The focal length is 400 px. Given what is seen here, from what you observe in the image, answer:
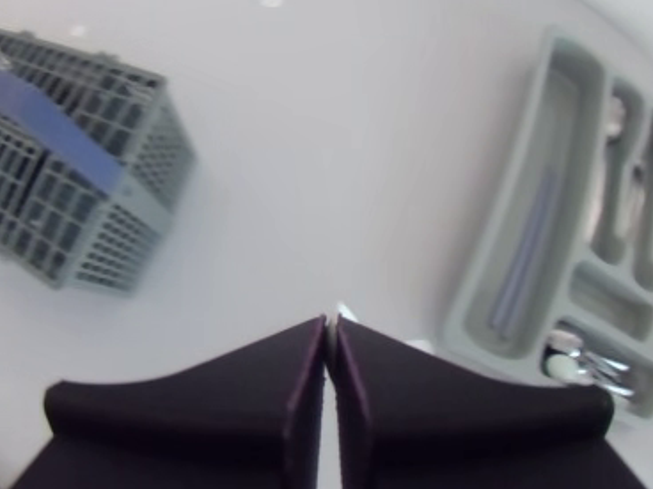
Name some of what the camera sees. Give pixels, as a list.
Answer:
- white utensil (343, 310)

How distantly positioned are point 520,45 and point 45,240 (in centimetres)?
50.6

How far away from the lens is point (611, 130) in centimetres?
36.3

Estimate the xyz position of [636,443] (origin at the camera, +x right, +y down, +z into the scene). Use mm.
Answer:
(345, 233, 313)

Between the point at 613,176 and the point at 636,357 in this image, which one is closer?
the point at 636,357

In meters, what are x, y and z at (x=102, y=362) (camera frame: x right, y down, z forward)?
(-0.194, 0.105, 0.301)

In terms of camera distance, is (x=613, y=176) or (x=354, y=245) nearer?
(x=354, y=245)

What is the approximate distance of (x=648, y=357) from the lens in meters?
0.294

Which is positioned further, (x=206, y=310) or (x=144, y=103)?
(x=206, y=310)

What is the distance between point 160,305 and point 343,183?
188 mm

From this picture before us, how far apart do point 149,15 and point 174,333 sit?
343mm

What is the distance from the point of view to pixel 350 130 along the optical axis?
1.172 ft

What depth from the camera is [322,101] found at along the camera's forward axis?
361 millimetres

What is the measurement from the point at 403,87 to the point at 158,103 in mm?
242

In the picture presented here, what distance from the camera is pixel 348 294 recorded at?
0.328 m

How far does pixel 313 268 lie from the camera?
33.1cm

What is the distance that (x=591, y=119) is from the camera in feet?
1.116

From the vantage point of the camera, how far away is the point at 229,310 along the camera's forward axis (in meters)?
0.319
